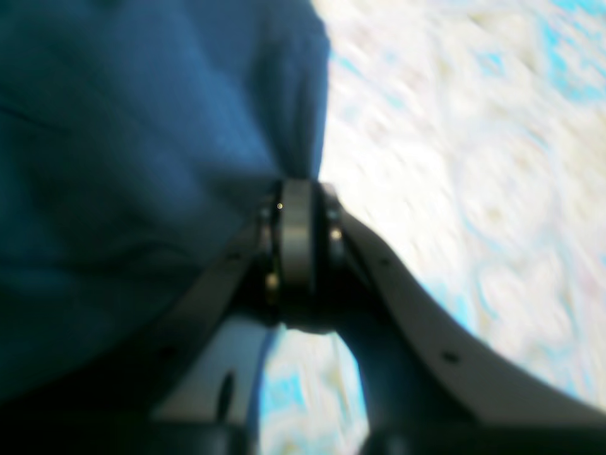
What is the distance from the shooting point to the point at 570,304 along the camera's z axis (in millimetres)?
249

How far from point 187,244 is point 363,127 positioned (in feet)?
0.417

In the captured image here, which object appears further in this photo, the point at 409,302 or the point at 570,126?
the point at 570,126

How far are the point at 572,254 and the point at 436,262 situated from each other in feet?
0.369

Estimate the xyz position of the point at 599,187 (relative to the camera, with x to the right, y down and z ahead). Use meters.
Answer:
(0.223, -0.030, 0.255)

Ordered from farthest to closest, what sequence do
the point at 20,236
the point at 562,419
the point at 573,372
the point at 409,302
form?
the point at 573,372 > the point at 20,236 > the point at 409,302 > the point at 562,419

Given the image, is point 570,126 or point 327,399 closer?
point 327,399

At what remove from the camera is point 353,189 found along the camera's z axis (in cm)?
21.5

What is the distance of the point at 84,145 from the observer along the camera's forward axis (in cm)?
16.7

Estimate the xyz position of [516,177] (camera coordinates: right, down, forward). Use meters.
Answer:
(0.150, -0.035, 0.241)

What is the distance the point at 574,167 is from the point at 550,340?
12.8 centimetres

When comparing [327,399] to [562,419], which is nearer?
[562,419]

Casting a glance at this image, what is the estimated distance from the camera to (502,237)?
0.237m

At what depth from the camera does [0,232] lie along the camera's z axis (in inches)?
6.22

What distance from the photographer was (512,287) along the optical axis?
23.8cm

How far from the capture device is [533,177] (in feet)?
0.800

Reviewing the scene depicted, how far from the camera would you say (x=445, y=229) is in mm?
228

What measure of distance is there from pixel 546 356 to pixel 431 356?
0.253 meters

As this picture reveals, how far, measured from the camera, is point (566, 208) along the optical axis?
0.249 meters

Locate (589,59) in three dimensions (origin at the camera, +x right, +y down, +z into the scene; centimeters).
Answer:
(21.6, -12.7, 25.6)

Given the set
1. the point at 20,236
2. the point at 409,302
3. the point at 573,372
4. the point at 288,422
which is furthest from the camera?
the point at 573,372

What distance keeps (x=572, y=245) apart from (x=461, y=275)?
3.78 inches
